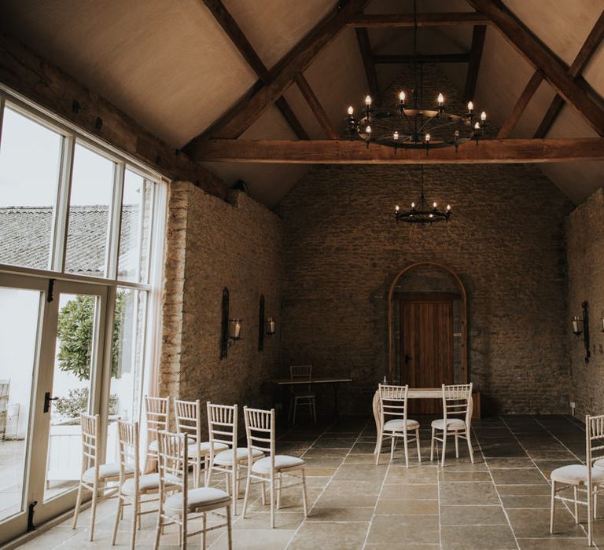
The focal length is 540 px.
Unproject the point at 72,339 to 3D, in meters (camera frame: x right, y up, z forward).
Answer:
(-2.08, -0.58, 4.95)

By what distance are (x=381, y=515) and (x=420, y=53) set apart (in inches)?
348

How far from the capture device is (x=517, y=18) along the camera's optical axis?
6922mm

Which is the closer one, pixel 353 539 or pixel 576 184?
pixel 353 539

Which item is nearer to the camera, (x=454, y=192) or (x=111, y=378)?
(x=111, y=378)

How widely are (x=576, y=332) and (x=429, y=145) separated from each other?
218 inches

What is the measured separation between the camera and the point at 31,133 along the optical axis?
4332 millimetres

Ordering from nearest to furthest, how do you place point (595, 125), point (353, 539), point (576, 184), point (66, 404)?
point (353, 539) → point (66, 404) → point (595, 125) → point (576, 184)

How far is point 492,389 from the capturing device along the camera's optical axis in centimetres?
1005

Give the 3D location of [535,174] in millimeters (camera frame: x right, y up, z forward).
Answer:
(4420, 1916, 10312)

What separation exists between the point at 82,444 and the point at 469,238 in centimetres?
806

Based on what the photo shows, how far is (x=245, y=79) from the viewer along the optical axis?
260 inches

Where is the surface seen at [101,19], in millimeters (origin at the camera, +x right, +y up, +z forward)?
(-1590, 2033, 4320)

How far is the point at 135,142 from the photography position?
5.71 m

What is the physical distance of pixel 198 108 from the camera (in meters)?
6.34

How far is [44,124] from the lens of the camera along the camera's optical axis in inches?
175

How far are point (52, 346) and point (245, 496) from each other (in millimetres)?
2060

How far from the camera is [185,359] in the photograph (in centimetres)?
634

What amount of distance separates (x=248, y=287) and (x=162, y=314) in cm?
265

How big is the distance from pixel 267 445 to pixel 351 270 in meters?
4.07

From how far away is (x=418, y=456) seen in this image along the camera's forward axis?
6.68 meters

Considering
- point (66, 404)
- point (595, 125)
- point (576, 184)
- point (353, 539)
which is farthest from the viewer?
point (576, 184)
